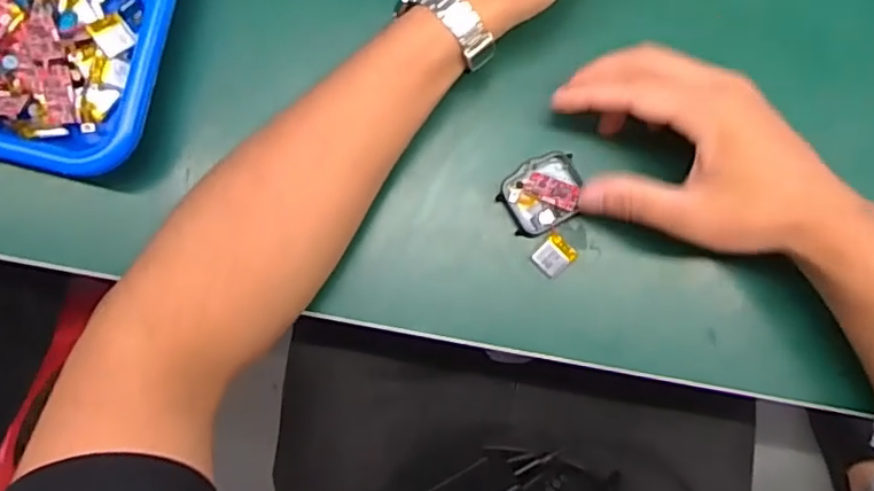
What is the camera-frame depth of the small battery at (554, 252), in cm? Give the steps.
Edges: (568, 243), (541, 271)
Physical span across the view ≈ 2.2 cm
Span in the image = √((568 − 541)² + (271 − 243)²) = 39 px
Focal length ≈ 670 px
Depth = focal length × physical span / span in the image = 670 × 2.2 / 39 = 37.8 cm
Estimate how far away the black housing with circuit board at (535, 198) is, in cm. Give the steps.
Edges: (497, 198), (572, 154)
Physical span across the view ≈ 4.9 cm
Span in the image = √((572 − 497)² + (198 − 154)²) = 87 px
Depth = focal length × physical span / span in the image = 670 × 4.9 / 87 = 37.7 cm
